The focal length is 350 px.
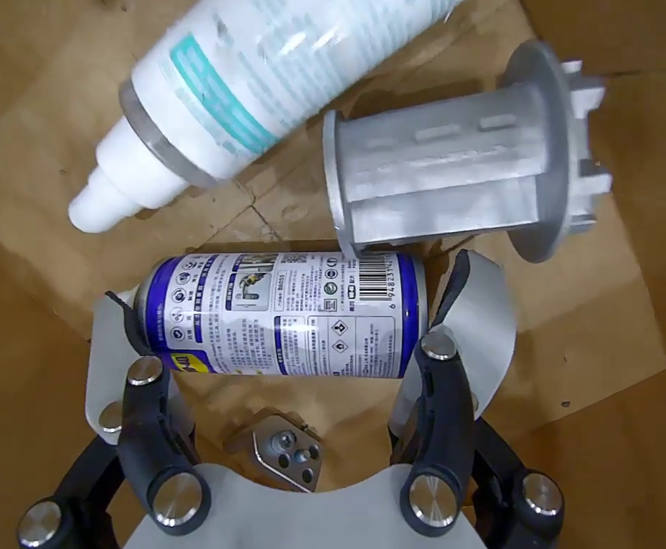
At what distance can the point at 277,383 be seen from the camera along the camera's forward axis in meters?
0.170

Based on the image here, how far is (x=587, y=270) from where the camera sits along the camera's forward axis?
5.65 inches

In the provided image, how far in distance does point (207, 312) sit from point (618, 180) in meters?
0.148

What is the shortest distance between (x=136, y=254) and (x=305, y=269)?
0.077 m

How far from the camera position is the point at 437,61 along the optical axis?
11.1 centimetres

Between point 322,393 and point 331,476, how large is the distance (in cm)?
5.8

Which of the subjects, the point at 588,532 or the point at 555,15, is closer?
the point at 555,15

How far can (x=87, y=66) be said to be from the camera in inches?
4.53

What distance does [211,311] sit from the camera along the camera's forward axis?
11.9 cm

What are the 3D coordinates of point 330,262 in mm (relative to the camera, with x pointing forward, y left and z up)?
(122, 4, 3)

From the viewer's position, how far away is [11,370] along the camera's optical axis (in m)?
0.132

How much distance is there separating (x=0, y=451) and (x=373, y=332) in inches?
5.39

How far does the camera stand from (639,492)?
0.450 ft

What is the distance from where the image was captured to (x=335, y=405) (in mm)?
175

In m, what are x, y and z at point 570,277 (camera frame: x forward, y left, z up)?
(0.145, -0.096, -0.002)

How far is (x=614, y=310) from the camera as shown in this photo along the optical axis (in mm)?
151

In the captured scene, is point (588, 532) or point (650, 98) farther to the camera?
point (588, 532)

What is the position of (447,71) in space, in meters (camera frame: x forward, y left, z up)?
(0.112, -0.035, 0.065)

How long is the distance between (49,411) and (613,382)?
25.2 centimetres

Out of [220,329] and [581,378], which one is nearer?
[220,329]

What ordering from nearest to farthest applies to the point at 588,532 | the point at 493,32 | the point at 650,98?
the point at 650,98, the point at 493,32, the point at 588,532

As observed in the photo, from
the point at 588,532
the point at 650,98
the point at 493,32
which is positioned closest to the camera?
the point at 650,98

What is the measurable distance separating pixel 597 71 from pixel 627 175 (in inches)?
1.46
